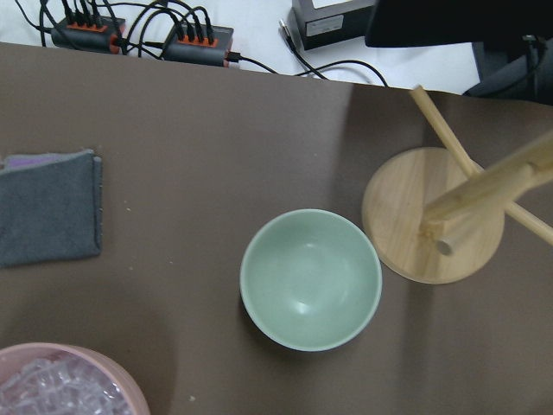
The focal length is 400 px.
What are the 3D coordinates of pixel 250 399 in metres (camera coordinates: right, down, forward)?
(-0.029, 0.201, 0.417)

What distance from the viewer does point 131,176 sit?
1.548 ft

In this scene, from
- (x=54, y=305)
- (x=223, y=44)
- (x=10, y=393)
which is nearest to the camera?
(x=10, y=393)

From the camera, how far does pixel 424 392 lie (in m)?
0.407

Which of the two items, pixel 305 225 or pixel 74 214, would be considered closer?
pixel 305 225

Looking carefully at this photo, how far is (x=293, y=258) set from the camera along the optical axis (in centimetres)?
43.2

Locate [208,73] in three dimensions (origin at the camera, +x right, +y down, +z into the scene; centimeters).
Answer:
(-8.5, -16.3, 49.1)

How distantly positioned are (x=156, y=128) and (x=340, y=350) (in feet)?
1.083

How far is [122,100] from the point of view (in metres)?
0.491

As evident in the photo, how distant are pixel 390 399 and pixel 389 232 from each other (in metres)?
0.172

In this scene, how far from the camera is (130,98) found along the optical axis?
491 millimetres

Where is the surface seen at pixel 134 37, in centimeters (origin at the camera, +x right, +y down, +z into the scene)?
(-21.7, -25.6, 60.5)

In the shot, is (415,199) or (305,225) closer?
(305,225)

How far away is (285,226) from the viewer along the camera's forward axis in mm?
405

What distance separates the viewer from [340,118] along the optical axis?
0.469 meters

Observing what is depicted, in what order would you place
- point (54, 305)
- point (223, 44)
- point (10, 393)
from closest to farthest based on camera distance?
1. point (10, 393)
2. point (54, 305)
3. point (223, 44)

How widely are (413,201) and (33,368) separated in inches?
16.69

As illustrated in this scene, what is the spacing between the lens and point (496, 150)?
45.3 centimetres

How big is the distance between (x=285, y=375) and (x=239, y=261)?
5.08 inches

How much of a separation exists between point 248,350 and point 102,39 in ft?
1.570

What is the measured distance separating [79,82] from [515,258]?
550 millimetres

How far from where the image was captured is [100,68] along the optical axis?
501 millimetres
